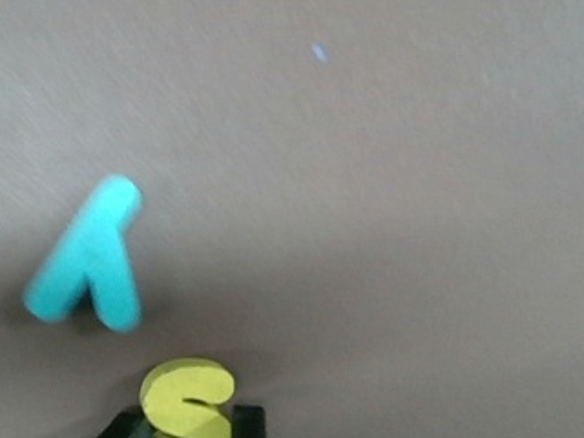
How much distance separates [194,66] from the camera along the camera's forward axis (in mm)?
164

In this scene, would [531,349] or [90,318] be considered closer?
[90,318]

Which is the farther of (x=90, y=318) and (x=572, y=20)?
(x=572, y=20)

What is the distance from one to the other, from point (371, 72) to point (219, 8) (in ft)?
0.134

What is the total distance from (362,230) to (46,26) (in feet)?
0.291

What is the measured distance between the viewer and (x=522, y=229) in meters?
0.189

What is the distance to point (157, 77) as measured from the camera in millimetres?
161

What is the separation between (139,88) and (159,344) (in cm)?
5.9

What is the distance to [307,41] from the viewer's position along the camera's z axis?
0.172 metres

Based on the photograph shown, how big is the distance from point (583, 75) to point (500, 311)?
67mm

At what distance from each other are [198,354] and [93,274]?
0.102 ft

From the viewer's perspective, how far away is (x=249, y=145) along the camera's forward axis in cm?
16.8

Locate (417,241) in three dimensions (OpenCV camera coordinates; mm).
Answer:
(31, 6, 180)

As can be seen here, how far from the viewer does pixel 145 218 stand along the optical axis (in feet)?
0.526

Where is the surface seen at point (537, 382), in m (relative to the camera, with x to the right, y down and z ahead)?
(0.062, 0.042, 0.189)

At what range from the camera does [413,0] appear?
180 mm

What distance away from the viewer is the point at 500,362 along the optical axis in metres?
0.186

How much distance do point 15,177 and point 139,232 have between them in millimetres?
30

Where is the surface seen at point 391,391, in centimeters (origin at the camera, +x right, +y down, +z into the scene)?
(2.4, 4.2, 17.8)

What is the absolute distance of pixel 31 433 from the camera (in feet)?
0.502
